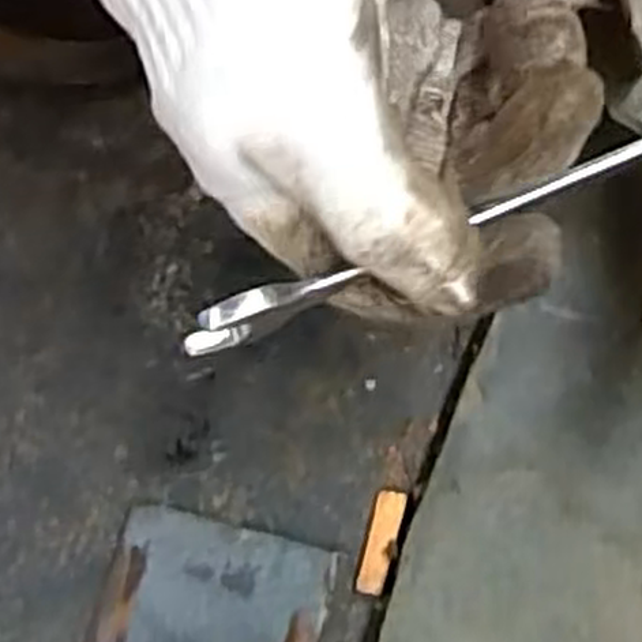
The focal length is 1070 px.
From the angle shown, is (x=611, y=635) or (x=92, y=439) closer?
(x=611, y=635)

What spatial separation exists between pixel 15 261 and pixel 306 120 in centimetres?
18.2

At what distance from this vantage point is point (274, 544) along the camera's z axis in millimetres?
353

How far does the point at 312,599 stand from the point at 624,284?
0.150 m

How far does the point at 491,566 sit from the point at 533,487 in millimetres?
29

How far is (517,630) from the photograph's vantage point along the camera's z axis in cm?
33.4

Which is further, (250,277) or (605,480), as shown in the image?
(250,277)

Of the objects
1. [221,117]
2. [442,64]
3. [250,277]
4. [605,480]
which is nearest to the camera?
[221,117]

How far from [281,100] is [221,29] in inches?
0.81

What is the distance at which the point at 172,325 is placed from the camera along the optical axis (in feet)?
1.267

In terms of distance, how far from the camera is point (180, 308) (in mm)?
388

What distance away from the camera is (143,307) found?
0.388 m

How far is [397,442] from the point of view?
1.206 ft

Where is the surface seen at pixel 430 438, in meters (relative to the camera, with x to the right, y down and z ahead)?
(0.037, 0.040, 0.368)

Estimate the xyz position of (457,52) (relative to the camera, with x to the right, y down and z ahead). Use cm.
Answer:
(4.0, -7.8, 31.1)

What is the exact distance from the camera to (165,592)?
34.7cm

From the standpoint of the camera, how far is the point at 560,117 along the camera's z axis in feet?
0.883

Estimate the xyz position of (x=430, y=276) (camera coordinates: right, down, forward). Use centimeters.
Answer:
(2.7, -1.1, 26.9)

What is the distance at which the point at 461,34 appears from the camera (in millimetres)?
312

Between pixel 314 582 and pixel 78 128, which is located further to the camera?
pixel 78 128

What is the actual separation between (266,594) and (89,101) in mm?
198

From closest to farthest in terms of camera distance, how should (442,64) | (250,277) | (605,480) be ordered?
1. (442,64)
2. (605,480)
3. (250,277)
